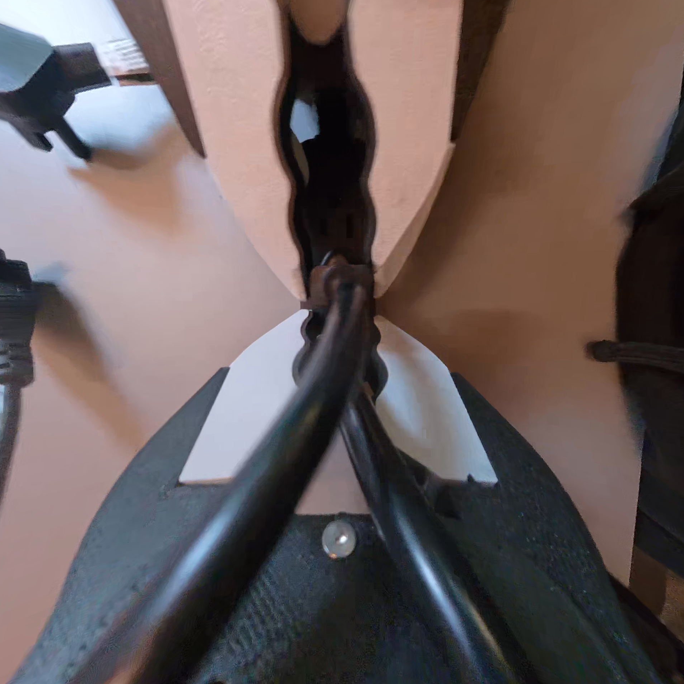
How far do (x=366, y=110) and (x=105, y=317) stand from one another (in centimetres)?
16.7

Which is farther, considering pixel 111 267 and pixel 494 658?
pixel 111 267

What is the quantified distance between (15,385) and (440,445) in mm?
181

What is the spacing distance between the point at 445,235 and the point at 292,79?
0.12m

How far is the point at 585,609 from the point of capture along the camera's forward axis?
4.5 cm

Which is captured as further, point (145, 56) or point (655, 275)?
point (655, 275)

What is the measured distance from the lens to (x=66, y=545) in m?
0.17

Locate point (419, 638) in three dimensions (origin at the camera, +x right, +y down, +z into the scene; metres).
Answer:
(0.011, 0.041, 0.040)

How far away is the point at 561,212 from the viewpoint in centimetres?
17.1

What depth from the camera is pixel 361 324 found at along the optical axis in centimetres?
7.0

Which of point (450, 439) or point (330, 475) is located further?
point (330, 475)

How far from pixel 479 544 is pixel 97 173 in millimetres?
221

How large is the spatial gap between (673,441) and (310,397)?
223 mm

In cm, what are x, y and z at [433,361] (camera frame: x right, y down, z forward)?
(3.1, 0.7, 9.9)

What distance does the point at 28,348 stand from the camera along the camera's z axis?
0.14 meters

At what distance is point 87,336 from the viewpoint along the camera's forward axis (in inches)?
6.35

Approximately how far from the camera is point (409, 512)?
0.180 ft

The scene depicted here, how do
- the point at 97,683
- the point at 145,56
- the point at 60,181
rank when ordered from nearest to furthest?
the point at 97,683, the point at 145,56, the point at 60,181

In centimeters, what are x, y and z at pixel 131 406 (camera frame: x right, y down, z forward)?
(-12.2, 3.8, 16.7)

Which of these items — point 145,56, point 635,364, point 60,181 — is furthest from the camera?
point 635,364

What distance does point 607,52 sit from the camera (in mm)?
162

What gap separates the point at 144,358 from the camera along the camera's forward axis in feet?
0.54

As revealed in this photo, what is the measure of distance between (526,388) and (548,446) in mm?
43
